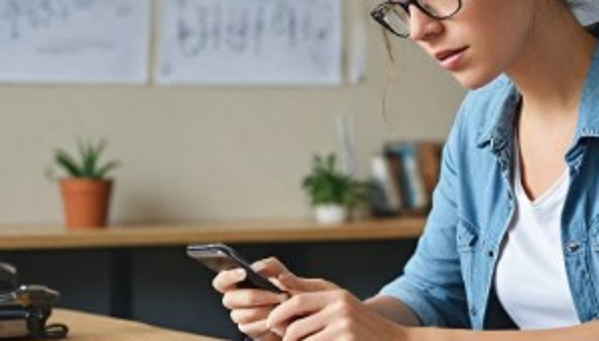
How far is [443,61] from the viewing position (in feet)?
6.51

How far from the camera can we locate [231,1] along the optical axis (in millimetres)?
4508

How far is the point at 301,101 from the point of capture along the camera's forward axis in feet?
15.1

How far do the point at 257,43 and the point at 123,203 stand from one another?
56 cm

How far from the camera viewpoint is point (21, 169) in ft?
14.2

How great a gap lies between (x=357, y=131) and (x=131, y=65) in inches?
26.6

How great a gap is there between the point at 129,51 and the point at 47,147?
324 millimetres

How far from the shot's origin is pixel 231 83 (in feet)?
14.8

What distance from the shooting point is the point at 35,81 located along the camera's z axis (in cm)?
431

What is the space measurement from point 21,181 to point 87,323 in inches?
73.8

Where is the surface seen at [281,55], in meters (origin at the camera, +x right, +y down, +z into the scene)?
(-0.05, -0.31, 4.57)

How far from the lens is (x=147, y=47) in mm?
4425

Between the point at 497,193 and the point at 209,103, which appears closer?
the point at 497,193

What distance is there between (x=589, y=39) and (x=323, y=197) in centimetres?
236

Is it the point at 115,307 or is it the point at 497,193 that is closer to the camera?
the point at 497,193

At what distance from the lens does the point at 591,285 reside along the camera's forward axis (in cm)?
199

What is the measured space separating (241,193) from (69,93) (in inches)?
21.3

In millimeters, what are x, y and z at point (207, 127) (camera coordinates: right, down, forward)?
(-243, -114, 4507)

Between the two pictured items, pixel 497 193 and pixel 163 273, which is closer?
pixel 497 193

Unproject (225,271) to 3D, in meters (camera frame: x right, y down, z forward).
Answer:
(-0.08, 0.11, 1.92)

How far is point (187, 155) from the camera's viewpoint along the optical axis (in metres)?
4.49
